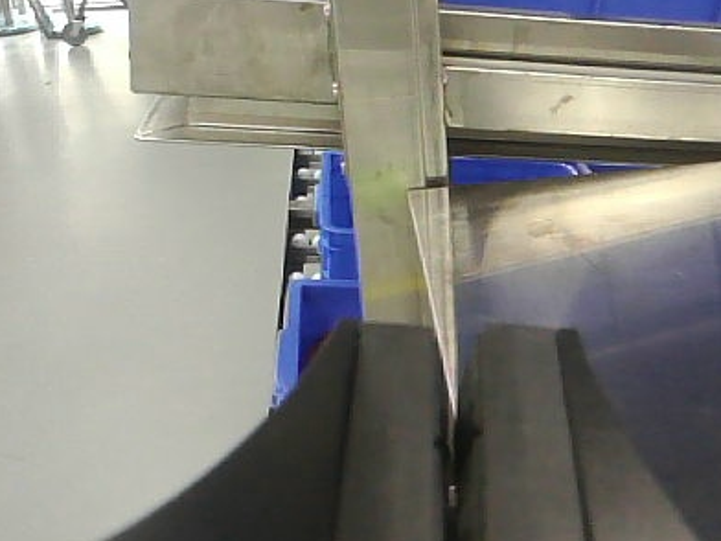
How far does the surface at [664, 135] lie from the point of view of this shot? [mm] From the viewpoint of this photo, the surface at [664, 135] is 576 millimeters away.
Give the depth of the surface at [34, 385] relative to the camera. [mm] The surface at [34, 385] sits 1674 millimeters from the camera.
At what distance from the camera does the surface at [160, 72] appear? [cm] The distance between the lens and the surface at [160, 72] is 58.1 centimeters.
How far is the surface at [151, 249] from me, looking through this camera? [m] Measured from the camera, the surface at [151, 249] is 2.146 meters away.
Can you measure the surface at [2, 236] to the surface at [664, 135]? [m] A straight line from the surface at [2, 236] to the surface at [664, 135] would be 2.017 meters long.
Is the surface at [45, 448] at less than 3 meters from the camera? yes
